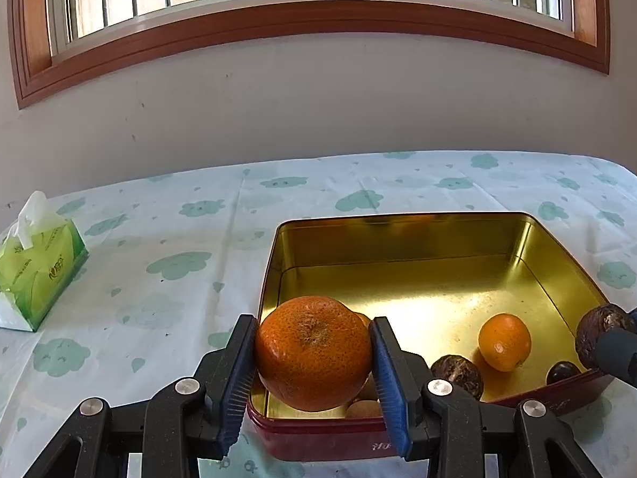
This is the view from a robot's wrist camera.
### If I poke the right side of the small orange at pixel (504, 336), as seen in the image, does it move closer to the large orange at pixel (314, 356)?
Yes.

### Moving sideways, through which edge could the small orange at pixel (504, 336) leave the frame only after the longer trip: right or left?
Left.

### In image coordinates where x increases rightward, what sign, positive or negative, does the horizontal displacement from the large orange at pixel (314, 356) to the small brown fruit at pixel (454, 368) have?
Positive.

